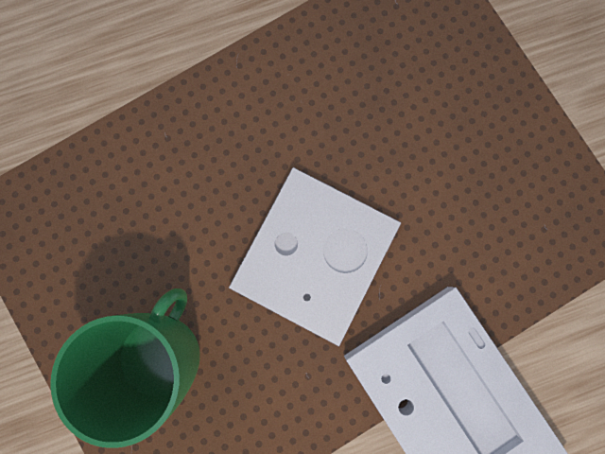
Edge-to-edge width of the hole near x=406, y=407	1.5 cm
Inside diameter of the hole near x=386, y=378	0.9 cm
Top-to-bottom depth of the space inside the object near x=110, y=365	11.1 cm
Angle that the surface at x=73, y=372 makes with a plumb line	1 degree
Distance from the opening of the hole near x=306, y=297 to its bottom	1.2 cm
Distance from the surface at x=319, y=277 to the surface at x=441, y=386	15.5 cm
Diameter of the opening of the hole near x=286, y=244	2.3 cm
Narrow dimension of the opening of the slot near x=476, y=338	0.8 cm
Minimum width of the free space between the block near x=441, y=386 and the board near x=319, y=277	1.3 cm
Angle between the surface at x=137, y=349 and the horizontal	0 degrees
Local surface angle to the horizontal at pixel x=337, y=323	0 degrees
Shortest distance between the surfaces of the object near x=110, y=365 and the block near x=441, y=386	13.7 cm
